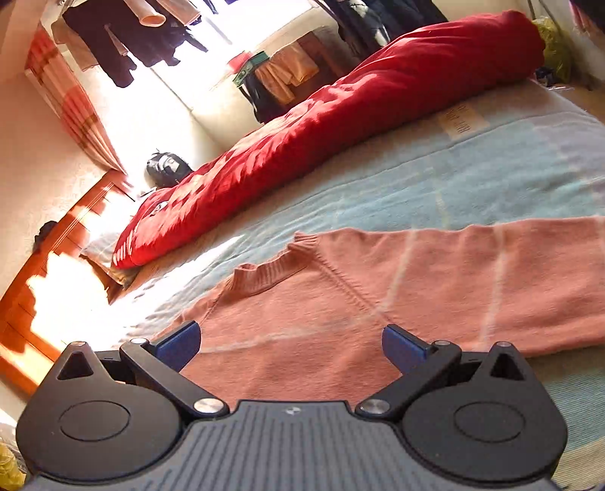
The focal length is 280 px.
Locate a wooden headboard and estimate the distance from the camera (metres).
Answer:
(56, 264), 1.156 metres

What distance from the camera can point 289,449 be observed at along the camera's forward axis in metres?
0.04

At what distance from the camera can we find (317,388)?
22.8cm

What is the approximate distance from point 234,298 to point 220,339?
0.258 feet

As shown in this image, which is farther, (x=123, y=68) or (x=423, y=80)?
(x=123, y=68)

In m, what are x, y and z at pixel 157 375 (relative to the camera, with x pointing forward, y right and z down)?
(0.067, -0.037, 0.032)

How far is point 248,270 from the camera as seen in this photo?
0.43 m

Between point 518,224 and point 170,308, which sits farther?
point 170,308

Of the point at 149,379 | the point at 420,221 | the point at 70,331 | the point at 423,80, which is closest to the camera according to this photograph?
the point at 149,379

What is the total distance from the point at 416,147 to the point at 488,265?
0.29m

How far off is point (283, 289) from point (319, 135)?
1.231 ft

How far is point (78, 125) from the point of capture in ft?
4.34

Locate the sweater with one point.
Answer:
[378,302]

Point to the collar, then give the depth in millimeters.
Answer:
(272, 272), 403 millimeters

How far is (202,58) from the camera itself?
77.25 inches

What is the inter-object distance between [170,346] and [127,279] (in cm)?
140.8

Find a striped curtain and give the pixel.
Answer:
[72,101]

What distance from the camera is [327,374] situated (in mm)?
231

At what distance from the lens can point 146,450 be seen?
0.129ft

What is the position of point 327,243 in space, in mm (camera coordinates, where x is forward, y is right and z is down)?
(365, 44, -22)

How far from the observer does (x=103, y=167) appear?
1559 millimetres
